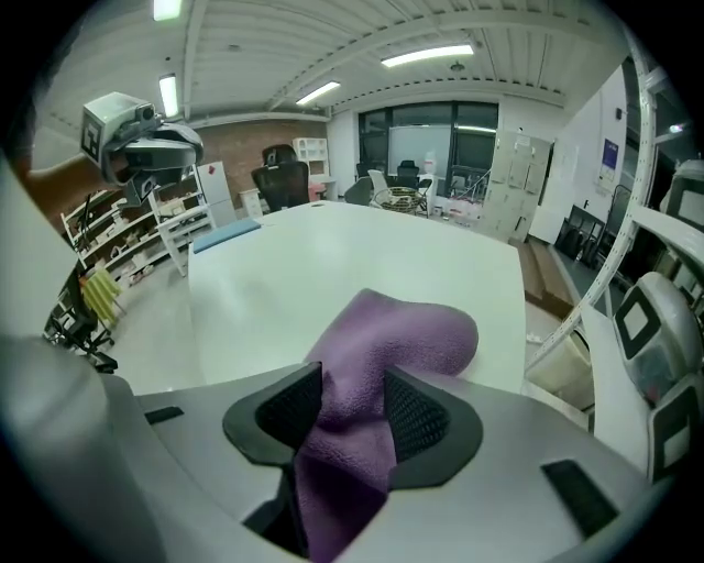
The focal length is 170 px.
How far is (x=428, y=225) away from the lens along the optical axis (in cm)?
42.1

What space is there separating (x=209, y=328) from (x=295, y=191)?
1.461 meters

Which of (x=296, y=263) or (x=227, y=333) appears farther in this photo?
(x=296, y=263)

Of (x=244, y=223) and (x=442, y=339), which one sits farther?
(x=244, y=223)

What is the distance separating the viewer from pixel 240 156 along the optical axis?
2.943 meters

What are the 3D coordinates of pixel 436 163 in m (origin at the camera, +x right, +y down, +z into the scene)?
(1.713, -2.458, 2.721)

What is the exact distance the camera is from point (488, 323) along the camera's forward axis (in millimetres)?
162

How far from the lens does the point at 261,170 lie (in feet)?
3.677

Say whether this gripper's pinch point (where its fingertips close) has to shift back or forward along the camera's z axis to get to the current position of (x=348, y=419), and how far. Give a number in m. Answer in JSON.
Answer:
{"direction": "back", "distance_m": 0.019}

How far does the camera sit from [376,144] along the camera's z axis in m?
3.716

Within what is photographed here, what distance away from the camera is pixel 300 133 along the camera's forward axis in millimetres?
3600

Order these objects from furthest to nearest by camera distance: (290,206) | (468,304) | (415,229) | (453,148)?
(453,148) > (290,206) > (415,229) > (468,304)

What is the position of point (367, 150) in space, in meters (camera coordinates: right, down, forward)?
(0.455, -3.816, 3.958)

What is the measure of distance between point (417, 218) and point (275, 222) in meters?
0.451

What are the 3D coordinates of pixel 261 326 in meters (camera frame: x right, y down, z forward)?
(-0.104, 0.049, 0.173)

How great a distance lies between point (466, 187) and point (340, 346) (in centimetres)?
427.8

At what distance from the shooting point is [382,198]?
177.2 centimetres

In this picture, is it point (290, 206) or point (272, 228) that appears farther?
point (290, 206)

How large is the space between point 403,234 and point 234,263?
371mm

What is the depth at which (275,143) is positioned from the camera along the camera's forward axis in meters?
3.329

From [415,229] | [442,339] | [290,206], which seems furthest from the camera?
[290,206]

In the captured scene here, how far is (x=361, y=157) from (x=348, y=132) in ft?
2.671

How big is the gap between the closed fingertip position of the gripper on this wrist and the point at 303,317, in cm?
9.3

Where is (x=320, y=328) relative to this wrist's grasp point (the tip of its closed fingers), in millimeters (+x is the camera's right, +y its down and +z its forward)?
(-27, -5, 66)

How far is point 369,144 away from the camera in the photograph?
384.1 cm

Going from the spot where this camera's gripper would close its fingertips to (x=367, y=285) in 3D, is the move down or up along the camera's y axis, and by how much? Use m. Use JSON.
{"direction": "up", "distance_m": 0.051}

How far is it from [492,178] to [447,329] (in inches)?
139.43
